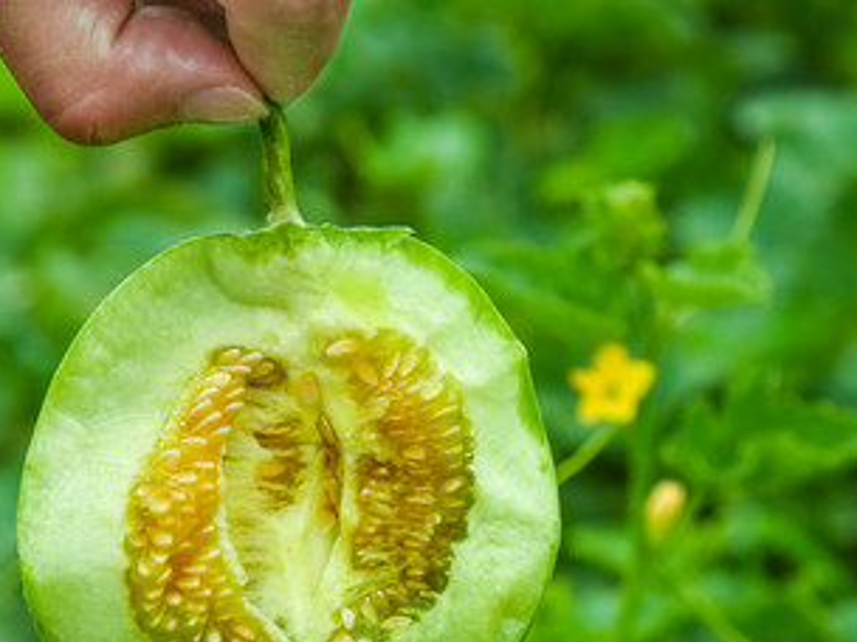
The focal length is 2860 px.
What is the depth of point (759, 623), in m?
0.851
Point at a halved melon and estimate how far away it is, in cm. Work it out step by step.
Location: (286, 485)
Edge pixels: (26, 598), (528, 373)
Size in the image = √((528 − 26)² + (598 − 373)²) = 550 px
Physical size ≈ 11.6 cm
Distance from the camera = focal length × physical size / size in the image = 2860 × 11.6 / 550 = 60.3 cm
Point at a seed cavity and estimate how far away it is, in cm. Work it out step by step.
Location: (300, 505)
Edge pixels: (142, 629), (449, 384)
Size in the image = √((449 − 142)² + (629 − 384)²) = 393 px
Physical size ≈ 8.4 cm
Distance from the camera = focal length × physical size / size in the image = 2860 × 8.4 / 393 = 61.1 cm
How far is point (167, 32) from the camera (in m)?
0.566
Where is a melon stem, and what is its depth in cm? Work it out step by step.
Location: (277, 170)
Edge pixels: (272, 105), (283, 223)
Size in the image = √((283 − 272)² + (223 − 105)²) = 119 px
Physical size ≈ 2.4 cm
Distance from the camera = focal length × physical size / size in the image = 2860 × 2.4 / 119 = 57.7 cm
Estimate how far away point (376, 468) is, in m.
0.614
